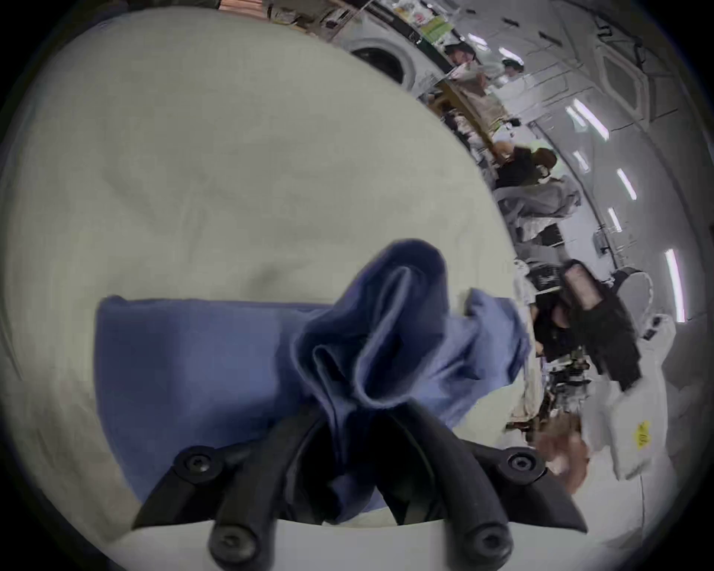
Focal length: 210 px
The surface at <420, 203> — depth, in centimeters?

About 21.1 cm

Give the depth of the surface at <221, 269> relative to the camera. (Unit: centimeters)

About 8.7 cm

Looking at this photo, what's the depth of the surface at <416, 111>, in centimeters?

About 37.8 cm

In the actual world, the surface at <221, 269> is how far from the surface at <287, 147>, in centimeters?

About 10.0 cm

